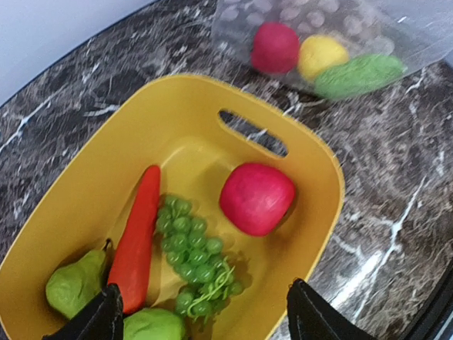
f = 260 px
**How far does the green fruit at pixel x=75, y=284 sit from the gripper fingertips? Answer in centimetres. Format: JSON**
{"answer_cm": 19.5}

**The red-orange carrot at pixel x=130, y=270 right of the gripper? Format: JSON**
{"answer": false}

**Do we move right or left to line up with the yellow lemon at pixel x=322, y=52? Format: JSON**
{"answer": "right"}

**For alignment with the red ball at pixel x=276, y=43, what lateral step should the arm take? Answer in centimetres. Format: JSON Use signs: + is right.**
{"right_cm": 8.9}

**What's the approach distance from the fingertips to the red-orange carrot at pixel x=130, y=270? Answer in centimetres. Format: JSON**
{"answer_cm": 11.7}

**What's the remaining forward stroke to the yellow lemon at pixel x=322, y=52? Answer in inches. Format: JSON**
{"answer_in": 9.1}

